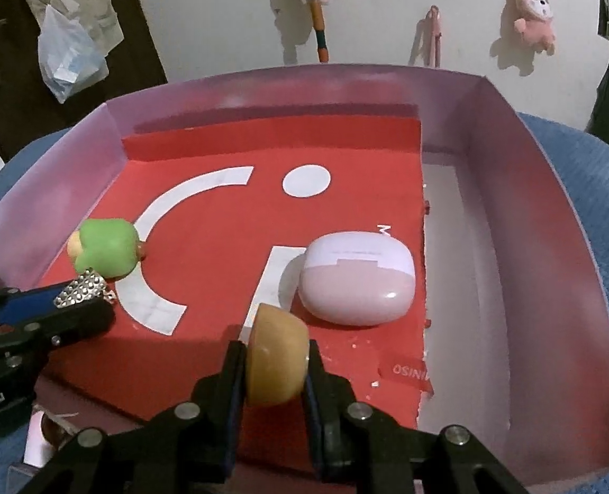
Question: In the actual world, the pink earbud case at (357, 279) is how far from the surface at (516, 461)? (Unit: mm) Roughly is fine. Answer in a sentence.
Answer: Measured point to point, the pink earbud case at (357, 279) and the surface at (516, 461) are 101 mm apart.

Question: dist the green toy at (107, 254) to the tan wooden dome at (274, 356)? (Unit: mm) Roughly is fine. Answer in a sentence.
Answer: The direct distance between the green toy at (107, 254) and the tan wooden dome at (274, 356) works out to 130 mm.

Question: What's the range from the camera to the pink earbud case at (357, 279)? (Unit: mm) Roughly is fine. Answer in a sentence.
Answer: The camera is separated from the pink earbud case at (357, 279) by 130 mm.

